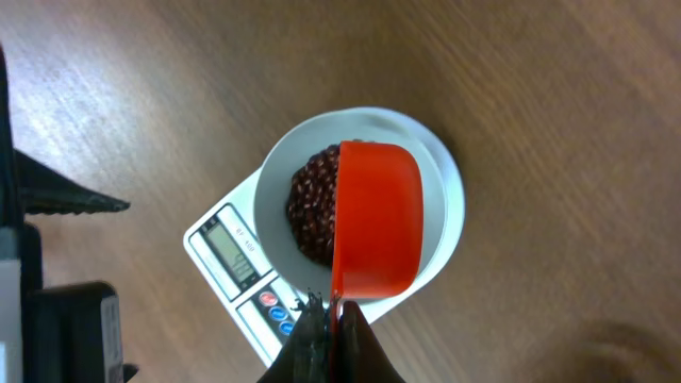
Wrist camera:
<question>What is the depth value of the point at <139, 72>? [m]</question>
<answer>About 0.331 m</answer>
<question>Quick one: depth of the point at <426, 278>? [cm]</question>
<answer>About 25.6 cm</answer>
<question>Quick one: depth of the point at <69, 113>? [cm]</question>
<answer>About 34.1 cm</answer>
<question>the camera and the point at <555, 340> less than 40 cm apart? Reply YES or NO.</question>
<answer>YES</answer>
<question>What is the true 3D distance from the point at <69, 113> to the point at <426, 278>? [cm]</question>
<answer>About 37.2 cm</answer>
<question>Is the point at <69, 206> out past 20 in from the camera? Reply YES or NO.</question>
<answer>NO</answer>
